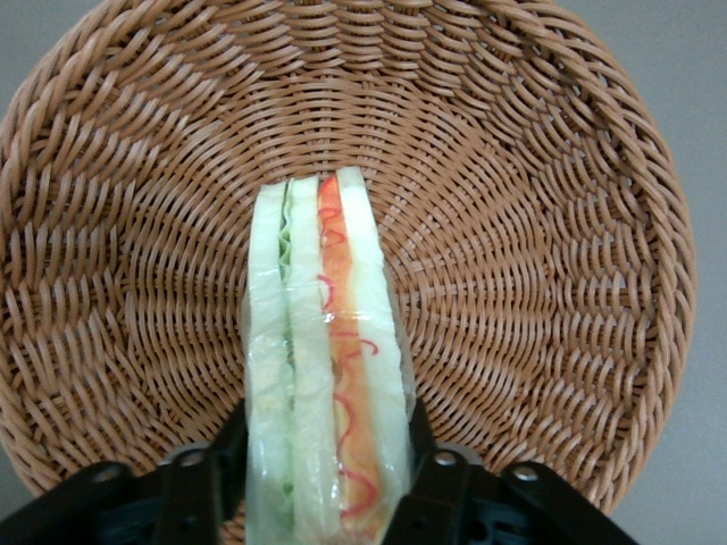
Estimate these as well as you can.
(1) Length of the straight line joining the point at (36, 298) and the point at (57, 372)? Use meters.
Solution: Close to 0.035 m.
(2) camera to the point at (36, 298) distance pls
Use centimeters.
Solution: Estimated at 18.7 cm.
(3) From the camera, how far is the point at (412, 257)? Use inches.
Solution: 8.6 in or so.
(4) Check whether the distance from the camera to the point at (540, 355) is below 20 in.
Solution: Yes.
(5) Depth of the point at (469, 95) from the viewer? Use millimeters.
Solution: Somewhere near 203 mm.
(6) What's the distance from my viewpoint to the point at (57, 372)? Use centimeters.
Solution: The point at (57, 372) sits about 19.4 cm away.
